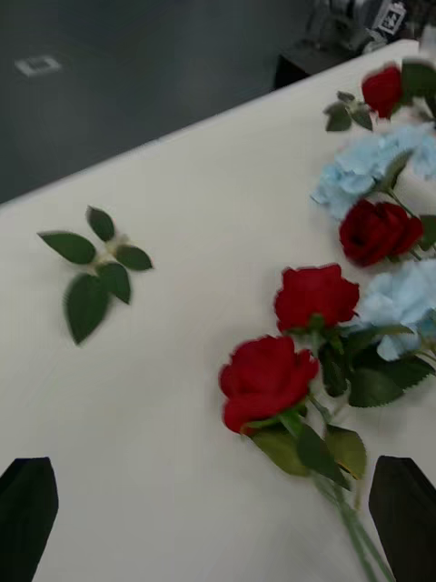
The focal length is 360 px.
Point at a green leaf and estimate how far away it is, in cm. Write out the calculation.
Pixel: (77, 249)
Edges: (43, 232), (93, 257)
Size in the image = sqrt((93 - 43)^2 + (257 - 232)^2) = 56 px
Physical size ≈ 5.6 cm
Depth = focal length * physical size / size in the image = 360 * 5.6 / 56 = 36.0 cm
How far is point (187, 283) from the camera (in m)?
0.402
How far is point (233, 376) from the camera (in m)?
0.296
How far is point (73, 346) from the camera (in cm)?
34.2
